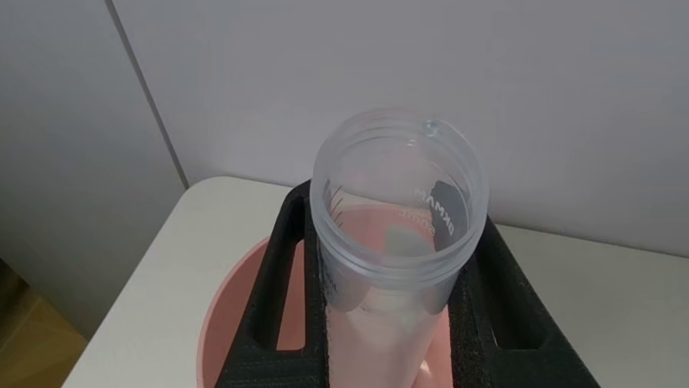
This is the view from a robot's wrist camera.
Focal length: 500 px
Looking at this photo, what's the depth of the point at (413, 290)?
Somewhere near 0.097 metres.

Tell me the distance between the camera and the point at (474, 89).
Roughly 0.271 metres from the viewpoint.

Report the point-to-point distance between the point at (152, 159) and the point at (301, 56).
Looks like 0.178 metres.

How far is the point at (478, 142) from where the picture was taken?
It's about 0.299 metres away.

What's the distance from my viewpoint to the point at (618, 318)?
Its depth is about 0.297 metres.

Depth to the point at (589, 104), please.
It's roughly 0.259 metres from the lens.

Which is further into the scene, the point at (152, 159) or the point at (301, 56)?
The point at (152, 159) lies farther out.

